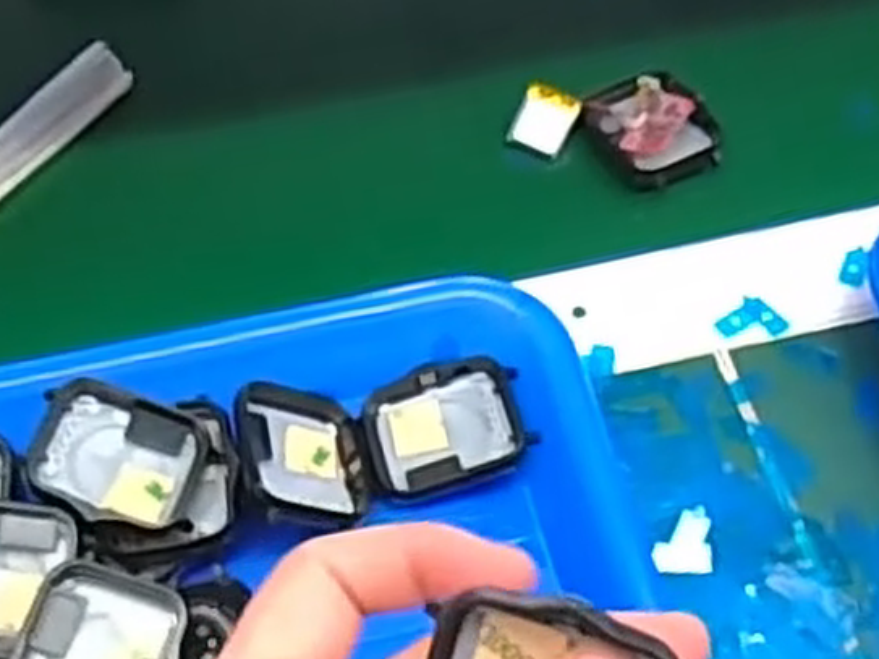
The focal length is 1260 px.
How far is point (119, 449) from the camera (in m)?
0.333
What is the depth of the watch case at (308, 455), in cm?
34.8
